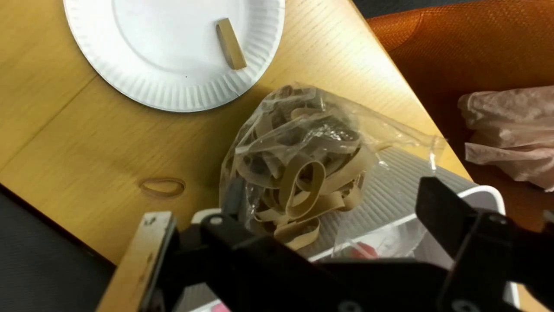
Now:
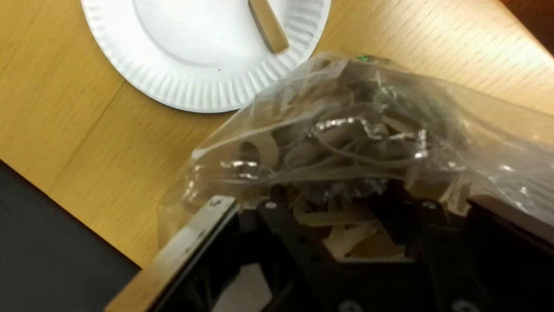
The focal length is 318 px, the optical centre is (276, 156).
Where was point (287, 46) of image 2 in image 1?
[245, 65]
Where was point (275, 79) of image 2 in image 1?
[234, 90]
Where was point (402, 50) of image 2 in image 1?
[326, 78]
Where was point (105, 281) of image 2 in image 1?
[54, 259]
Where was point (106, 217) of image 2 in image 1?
[60, 199]
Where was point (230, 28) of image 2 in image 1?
[199, 45]
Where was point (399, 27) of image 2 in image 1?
[325, 62]
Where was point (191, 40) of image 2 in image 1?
[164, 49]
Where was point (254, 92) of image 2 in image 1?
[216, 99]
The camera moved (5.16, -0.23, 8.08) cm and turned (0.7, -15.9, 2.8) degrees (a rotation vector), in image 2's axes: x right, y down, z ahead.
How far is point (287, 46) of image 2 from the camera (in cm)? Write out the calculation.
In image 1: (245, 65)
Lens distortion: small
Corrected for the turn = (245, 65) rotated by (-0.7, 15.9, -2.8) degrees = (329, 68)
Shift in x = 329 − 287 = 42 px
Pixels from centre = 329 − 276 = 53 px
Depth = (focal length × move right − pixels from centre × move ahead) / shift = (318 × 5.16 − 53 × 8.08) / 42 = (1640.88 − 428.24) / 42 = 1212.64 / 42 = 28.9 cm
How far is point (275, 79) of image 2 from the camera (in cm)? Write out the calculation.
In image 1: (234, 90)
Lens distortion: small
Corrected for the turn = (234, 90) rotated by (-0.7, 15.9, -2.8) degrees = (320, 94)
Shift in x = 320 − 275 = 45 px
Pixels from centre = 320 − 276 = 44 px
Depth = (focal length × move right − pixels from centre × move ahead) / shift = (318 × 5.16 − 44 × 8.08) / 45 = (1640.88 − 355.52) / 45 = 1285.36 / 45 = 28.6 cm
